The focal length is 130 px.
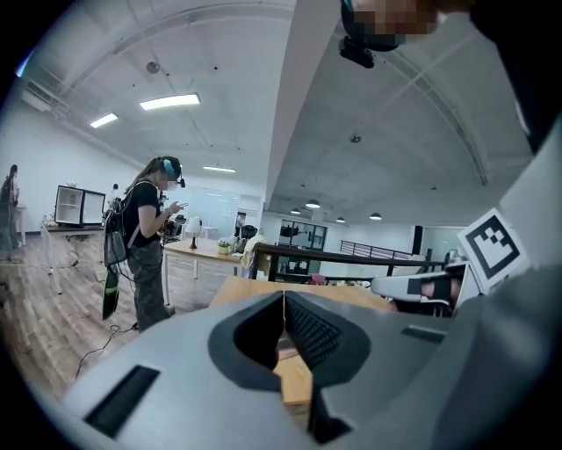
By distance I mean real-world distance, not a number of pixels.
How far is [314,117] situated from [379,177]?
3006 mm

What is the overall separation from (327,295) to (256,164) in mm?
5226

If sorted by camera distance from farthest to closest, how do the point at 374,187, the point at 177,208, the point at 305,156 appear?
the point at 374,187, the point at 305,156, the point at 177,208

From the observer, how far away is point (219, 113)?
249.8cm

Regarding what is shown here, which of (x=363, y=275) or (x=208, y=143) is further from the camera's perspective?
(x=363, y=275)

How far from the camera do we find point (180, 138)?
132.12 inches

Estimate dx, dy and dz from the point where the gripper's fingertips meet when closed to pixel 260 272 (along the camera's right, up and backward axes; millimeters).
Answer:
(-199, -383, -1062)

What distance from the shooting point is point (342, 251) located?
6.75 metres

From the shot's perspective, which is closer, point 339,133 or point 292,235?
point 339,133

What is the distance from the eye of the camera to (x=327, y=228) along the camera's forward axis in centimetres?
677.4

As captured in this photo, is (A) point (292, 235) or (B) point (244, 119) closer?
(B) point (244, 119)

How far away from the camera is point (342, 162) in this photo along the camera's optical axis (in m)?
3.50

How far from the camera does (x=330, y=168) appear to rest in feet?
12.92

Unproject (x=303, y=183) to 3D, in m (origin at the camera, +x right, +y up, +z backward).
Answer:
(0.917, 1.749, -5.271)

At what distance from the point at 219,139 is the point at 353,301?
16.194ft

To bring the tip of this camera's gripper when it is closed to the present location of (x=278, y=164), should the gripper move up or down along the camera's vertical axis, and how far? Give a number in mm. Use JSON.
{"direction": "up", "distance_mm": 1017}

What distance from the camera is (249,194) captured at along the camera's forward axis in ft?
17.36

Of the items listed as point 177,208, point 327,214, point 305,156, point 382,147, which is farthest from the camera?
point 327,214

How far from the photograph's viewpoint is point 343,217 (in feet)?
21.25

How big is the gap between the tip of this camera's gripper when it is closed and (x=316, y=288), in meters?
0.96

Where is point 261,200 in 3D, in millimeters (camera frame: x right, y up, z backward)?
(-823, 1027, -5380)

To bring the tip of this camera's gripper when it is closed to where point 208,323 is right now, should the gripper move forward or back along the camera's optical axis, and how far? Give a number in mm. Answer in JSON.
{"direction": "back", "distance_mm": 53}

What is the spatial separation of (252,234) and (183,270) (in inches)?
81.06

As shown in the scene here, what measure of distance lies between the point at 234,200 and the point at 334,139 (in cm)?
411.0

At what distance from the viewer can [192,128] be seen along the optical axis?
2977 mm

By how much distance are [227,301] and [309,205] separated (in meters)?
4.29

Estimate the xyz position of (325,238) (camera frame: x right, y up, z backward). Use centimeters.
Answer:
(235.3, -69.5, -682.6)
